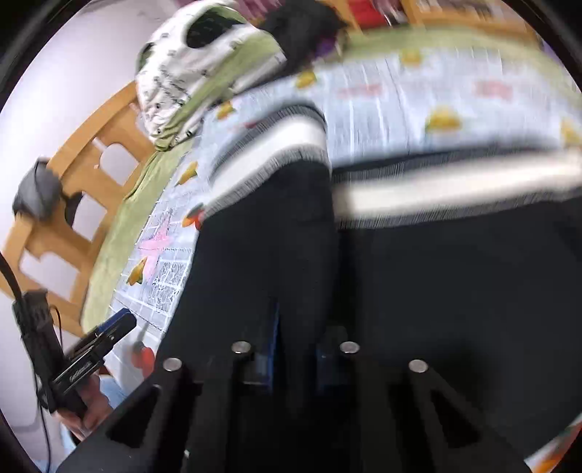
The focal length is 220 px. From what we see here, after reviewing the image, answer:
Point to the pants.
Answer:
(437, 273)

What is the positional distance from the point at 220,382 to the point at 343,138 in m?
0.293

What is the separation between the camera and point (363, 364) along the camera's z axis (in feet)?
0.233

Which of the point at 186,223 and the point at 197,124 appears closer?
the point at 186,223

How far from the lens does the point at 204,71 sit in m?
0.475

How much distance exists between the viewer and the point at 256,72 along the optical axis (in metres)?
0.475

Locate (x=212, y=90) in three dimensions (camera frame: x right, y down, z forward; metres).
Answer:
(-0.245, -0.467, 0.514)

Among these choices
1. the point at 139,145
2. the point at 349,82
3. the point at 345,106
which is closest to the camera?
the point at 345,106

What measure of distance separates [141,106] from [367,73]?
870 mm

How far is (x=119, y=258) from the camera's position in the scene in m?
0.450

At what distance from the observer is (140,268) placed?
0.344 m

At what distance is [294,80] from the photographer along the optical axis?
1.415 feet

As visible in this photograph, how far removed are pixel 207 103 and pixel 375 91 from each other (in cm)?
51.6

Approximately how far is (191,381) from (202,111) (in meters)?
0.747

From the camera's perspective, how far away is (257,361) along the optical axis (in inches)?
2.99

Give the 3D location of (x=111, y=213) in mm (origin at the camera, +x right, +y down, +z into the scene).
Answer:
(-694, -129, 629)

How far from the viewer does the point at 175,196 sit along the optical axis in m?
0.421

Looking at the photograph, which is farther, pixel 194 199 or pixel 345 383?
pixel 194 199
